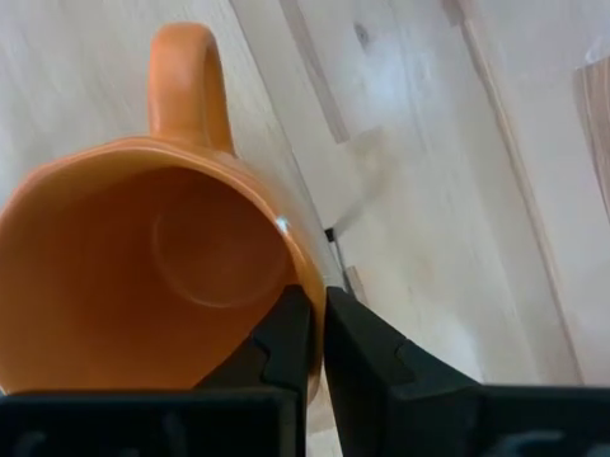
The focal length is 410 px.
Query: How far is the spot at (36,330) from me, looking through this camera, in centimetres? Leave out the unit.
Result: 11.7
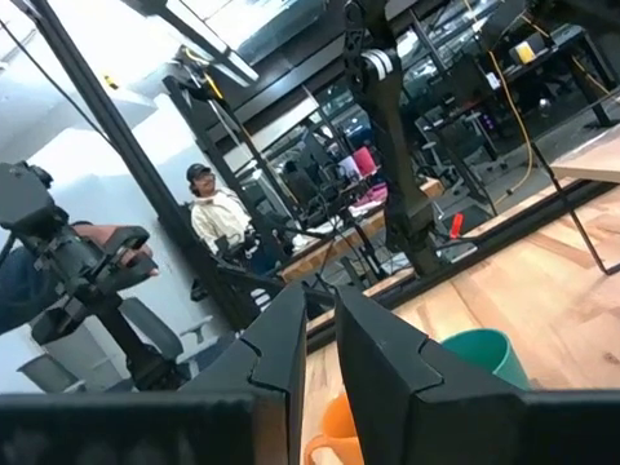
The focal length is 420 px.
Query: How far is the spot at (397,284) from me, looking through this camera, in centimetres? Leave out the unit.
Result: 82.4
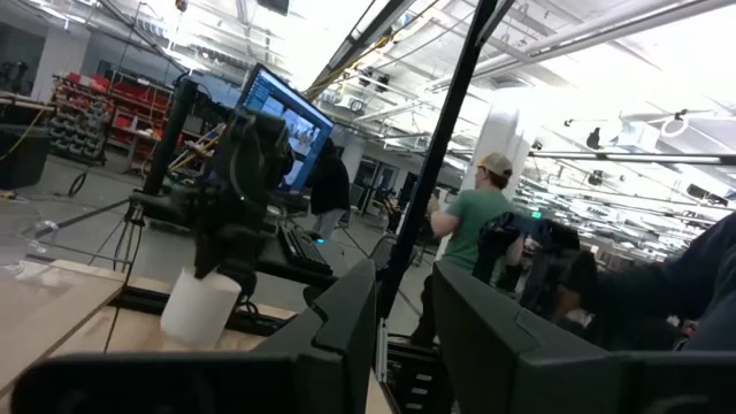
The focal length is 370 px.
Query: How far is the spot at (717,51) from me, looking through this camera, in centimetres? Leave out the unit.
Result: 239.4
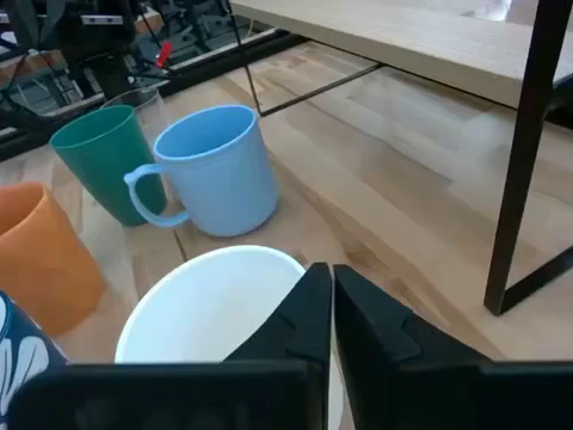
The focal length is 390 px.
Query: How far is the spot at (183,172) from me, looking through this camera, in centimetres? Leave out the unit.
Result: 30.3
